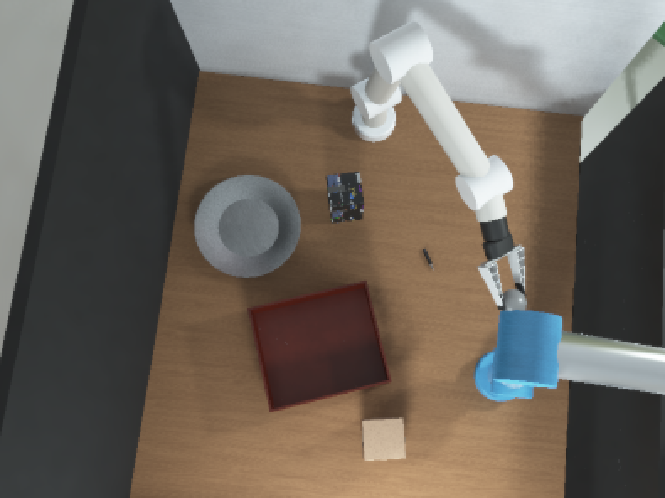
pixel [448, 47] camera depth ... 1.39 m
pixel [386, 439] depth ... 1.34 m
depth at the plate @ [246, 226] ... 1.54 m
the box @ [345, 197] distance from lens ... 1.42 m
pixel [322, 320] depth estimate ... 1.49 m
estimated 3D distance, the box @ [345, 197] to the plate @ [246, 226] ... 0.26 m
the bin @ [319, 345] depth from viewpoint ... 1.48 m
